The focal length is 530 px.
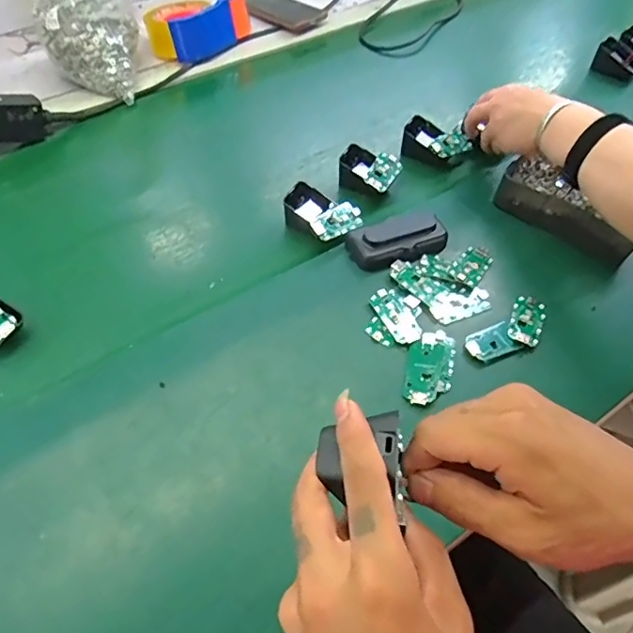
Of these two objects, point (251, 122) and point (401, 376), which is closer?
point (401, 376)

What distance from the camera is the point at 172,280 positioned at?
544 mm

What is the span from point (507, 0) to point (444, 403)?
3.260 ft

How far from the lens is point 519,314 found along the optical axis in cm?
53.6

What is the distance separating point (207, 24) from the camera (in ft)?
2.63

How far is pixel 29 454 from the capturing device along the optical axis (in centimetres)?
46.6

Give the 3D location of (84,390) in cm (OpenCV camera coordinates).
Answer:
(-22.0, 7.0, 50.0)

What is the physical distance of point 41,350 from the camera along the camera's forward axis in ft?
1.67

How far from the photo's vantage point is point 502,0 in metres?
1.08

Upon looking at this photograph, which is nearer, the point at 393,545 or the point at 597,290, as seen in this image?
the point at 393,545

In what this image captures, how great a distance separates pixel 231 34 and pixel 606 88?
0.60 meters

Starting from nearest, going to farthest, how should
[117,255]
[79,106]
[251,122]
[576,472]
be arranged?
[576,472] < [117,255] < [79,106] < [251,122]

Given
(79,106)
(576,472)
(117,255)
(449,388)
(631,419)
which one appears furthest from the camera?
(631,419)

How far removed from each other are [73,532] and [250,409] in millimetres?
161

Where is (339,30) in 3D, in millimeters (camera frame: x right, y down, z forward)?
(38, -478, 883)

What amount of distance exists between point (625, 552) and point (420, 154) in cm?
54.8

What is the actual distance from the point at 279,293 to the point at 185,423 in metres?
0.17

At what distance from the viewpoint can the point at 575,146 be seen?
542mm

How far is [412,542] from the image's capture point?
0.24 m

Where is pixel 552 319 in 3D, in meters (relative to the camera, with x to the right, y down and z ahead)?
(0.240, 0.003, 0.535)

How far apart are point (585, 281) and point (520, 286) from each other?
3.10 inches

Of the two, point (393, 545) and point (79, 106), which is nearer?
point (393, 545)

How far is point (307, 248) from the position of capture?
587 mm
